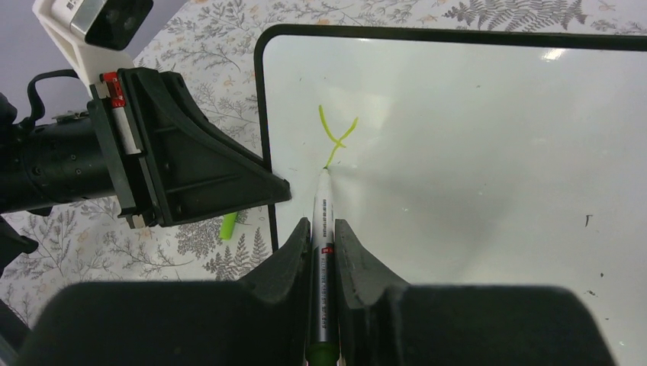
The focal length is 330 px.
The front-to-back separation from the spot at <341, 155> back to the spot at <107, 232> is 0.189 m.
Between the spot at <490, 244> and the spot at <121, 263>, the greater distance from the camera belongs to the spot at <121, 263>.
Looking through the camera, the spot at <284, 239> is about 0.266 m away.
Looking through the camera, the spot at <226, 243> is about 0.349 m away.
The spot at <48, 47> and the spot at <490, 244> are 0.616 m apart.
The distance between the lens and the spot at <48, 47> is 0.470 m.
The straight-line distance between the spot at <284, 239> and the spot at <121, 263> is 0.225 m.
